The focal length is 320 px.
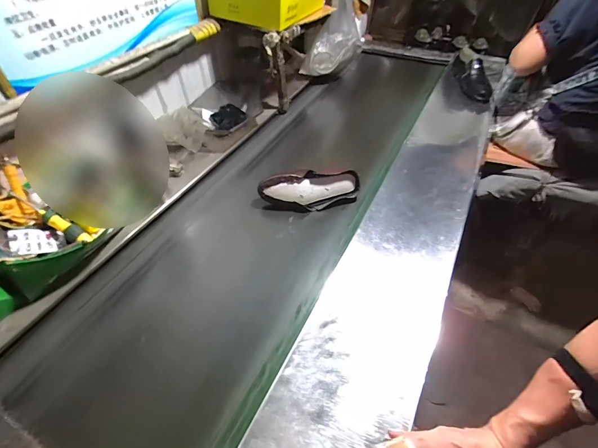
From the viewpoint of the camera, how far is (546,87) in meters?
0.876

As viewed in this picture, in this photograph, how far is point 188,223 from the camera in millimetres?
890

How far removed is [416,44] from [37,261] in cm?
127.2

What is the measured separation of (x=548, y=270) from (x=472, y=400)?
59.3 cm

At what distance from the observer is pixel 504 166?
3.256ft

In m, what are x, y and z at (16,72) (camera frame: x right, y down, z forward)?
(-0.556, -0.297, 0.638)

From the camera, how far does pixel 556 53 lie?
0.819 m

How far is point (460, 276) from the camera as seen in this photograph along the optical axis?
1.452 m

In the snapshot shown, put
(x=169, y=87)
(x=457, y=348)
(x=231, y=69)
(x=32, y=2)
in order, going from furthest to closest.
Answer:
1. (x=457, y=348)
2. (x=231, y=69)
3. (x=169, y=87)
4. (x=32, y=2)

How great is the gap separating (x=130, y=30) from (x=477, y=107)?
1.016m

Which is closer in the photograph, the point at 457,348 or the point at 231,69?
the point at 231,69

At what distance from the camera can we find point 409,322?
0.636 m

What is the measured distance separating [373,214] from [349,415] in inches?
17.74

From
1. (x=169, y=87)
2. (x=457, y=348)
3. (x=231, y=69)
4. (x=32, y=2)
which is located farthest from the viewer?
(x=457, y=348)

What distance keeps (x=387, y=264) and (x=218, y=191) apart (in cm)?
53.1

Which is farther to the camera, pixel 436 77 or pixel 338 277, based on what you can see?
pixel 436 77

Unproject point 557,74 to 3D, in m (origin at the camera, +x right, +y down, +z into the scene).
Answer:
(0.667, -0.387, 0.837)

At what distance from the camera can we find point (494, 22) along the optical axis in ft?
3.208

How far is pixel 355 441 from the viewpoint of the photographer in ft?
1.631

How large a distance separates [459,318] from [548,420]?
1.043m

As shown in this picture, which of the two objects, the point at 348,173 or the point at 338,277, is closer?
the point at 338,277

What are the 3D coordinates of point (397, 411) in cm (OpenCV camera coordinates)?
(15.8, 30.2, 52.2)

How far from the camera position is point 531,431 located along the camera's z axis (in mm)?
414
